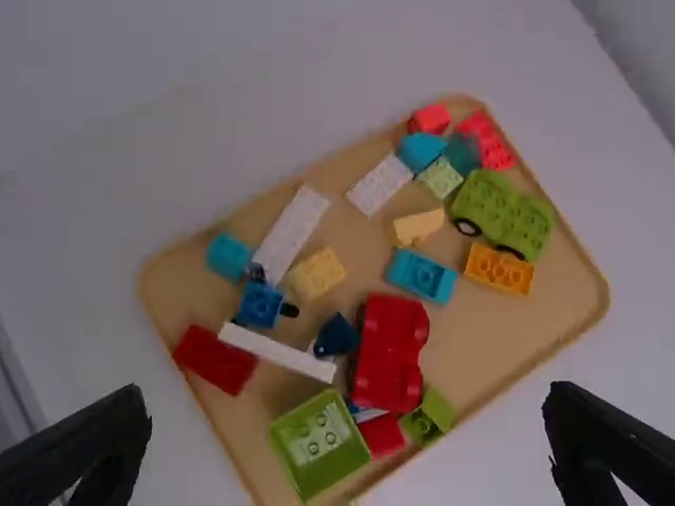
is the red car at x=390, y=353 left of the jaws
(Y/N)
N

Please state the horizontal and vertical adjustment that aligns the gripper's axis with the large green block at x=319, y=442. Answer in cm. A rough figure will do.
left 2 cm, then down 21 cm

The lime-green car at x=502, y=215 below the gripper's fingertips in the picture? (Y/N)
N

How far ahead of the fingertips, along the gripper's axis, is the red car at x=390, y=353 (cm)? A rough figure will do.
about 21 cm

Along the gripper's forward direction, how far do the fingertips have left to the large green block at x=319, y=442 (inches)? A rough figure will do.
about 6 in

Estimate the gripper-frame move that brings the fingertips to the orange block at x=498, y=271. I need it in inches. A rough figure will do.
right 5 in, then down 4 in, then forward 10 in

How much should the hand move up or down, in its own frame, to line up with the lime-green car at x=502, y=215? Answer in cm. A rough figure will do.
down 6 cm

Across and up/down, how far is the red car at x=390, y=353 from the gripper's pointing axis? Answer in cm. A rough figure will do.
right 4 cm, then down 15 cm

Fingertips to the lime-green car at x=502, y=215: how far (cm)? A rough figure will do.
about 33 cm

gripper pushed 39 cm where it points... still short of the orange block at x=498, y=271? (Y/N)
N

